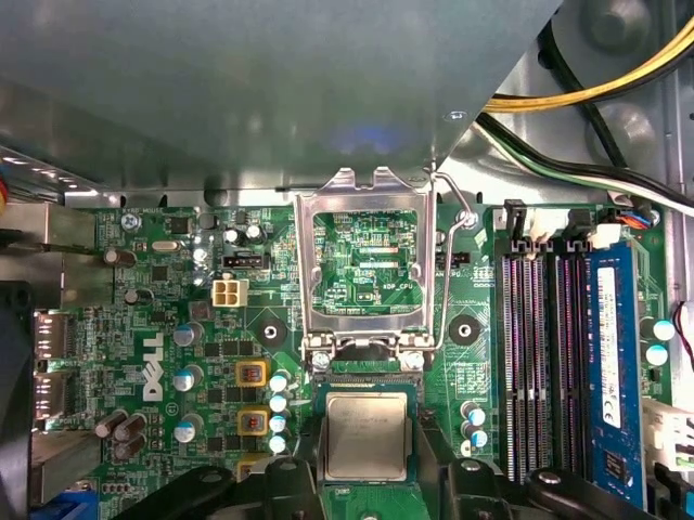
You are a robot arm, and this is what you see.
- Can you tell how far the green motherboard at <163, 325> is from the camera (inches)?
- 6.6 inches
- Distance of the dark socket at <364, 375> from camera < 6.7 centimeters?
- no
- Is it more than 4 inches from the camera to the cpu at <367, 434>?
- yes
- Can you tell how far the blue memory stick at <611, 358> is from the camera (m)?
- 0.145 meters
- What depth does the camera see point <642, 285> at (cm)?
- 16.8 centimeters
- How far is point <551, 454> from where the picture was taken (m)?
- 0.161 meters
